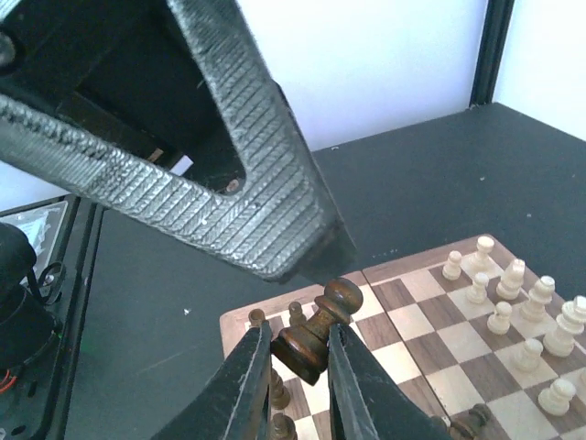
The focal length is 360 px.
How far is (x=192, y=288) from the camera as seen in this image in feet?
1.304

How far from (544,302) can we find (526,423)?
9.1cm

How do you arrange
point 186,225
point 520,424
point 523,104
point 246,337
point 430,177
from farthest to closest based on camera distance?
point 523,104 > point 430,177 > point 520,424 > point 246,337 > point 186,225

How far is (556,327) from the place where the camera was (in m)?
0.261

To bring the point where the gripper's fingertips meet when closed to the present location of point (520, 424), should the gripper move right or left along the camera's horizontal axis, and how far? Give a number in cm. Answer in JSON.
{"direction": "right", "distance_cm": 14.9}

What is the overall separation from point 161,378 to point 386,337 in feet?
0.658

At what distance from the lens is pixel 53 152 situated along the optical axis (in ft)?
0.203

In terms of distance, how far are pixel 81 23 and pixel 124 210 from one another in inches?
1.65

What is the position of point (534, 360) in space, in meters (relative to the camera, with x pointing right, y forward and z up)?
(0.174, 0.251, -0.099)

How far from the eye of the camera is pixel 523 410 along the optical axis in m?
0.239

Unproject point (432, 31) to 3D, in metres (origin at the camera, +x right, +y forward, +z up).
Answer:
(0.251, 0.622, 0.332)

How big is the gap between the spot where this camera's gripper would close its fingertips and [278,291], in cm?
28.4

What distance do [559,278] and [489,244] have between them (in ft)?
0.312

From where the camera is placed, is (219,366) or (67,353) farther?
(67,353)

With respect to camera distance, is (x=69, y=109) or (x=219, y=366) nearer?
(x=69, y=109)

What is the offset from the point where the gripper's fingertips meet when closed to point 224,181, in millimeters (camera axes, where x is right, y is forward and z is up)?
(-27, 40, 48)

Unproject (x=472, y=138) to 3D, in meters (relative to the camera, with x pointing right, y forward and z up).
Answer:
(0.292, 0.568, 0.131)

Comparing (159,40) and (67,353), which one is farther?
(67,353)

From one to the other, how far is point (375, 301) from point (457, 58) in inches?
22.17

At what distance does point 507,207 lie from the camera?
43.1 cm

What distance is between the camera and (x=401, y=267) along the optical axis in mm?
349

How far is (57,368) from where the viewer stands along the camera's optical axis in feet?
1.075

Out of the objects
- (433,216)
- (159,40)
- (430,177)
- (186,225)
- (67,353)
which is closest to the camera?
(186,225)

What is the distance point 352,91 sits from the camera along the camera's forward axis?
64.1cm

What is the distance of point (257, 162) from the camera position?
2.38 inches

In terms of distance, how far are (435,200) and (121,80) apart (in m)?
0.430

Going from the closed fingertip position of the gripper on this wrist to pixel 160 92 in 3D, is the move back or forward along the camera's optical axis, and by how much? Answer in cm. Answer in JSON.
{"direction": "forward", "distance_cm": 1.8}
